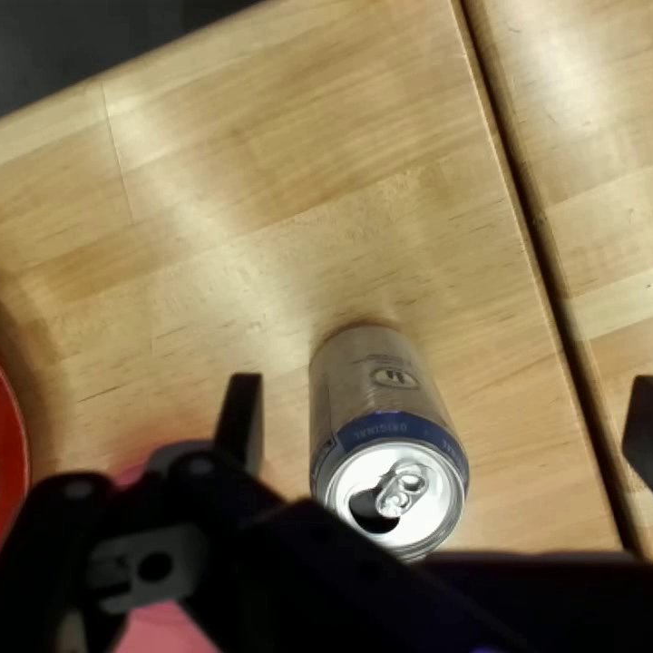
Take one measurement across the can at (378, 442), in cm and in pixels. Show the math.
True size ≈ 6.1 cm
Endpoints: (310, 442), (459, 442)
Apparent size = 459 − 310 = 149 px
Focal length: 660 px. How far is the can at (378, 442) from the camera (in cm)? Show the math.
Depth = focal length × true size ÷ apparent size = 660 × 6.1 ÷ 149 = 27.0 cm
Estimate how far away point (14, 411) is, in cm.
34.4
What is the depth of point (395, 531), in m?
0.27
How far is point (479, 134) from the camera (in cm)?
33.3
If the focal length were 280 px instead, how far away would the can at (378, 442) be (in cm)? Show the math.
Depth = focal length × true size ÷ apparent size = 280 × 6.1 ÷ 149 = 11.5 cm
